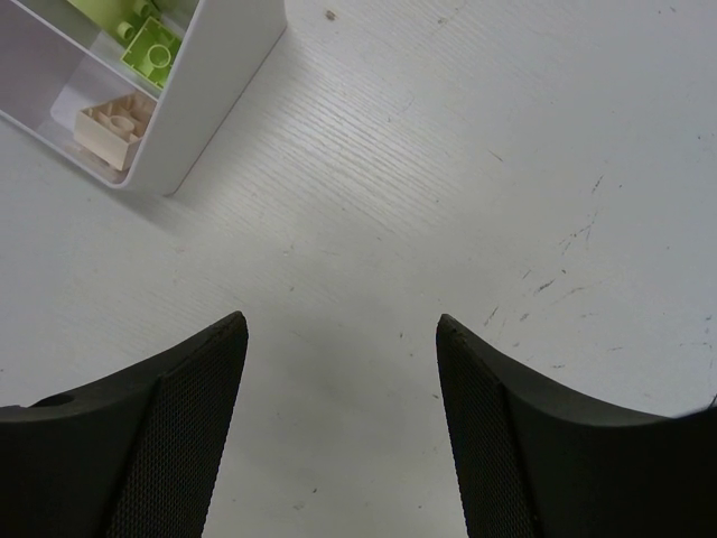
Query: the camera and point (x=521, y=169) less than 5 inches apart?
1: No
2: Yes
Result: 1
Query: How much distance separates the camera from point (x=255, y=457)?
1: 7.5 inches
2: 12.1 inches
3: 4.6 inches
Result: 2
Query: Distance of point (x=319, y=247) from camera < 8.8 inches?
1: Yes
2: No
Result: 2
